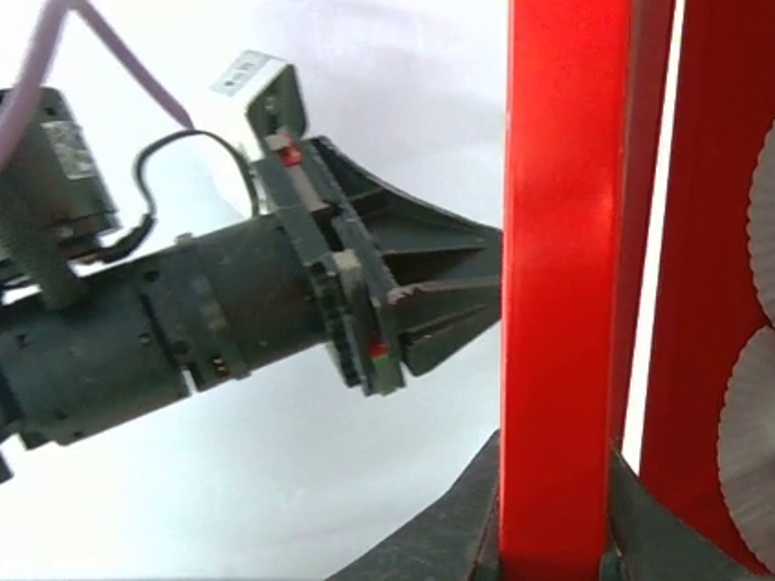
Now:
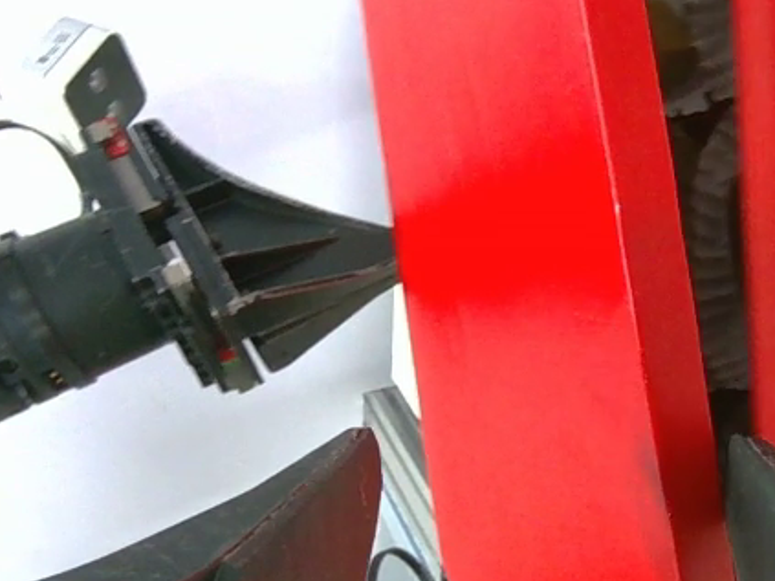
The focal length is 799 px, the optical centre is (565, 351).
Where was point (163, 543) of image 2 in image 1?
on the gripper
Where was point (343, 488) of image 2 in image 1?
on the gripper
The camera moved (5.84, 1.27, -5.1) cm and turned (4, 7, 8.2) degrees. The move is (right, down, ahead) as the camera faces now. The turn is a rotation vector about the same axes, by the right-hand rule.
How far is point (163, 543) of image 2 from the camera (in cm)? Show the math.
In image 1: it moves with the camera, so can't triangulate
Depth: about 9.1 cm
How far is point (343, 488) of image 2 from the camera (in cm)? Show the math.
In image 1: it moves with the camera, so can't triangulate
Depth: about 12.3 cm
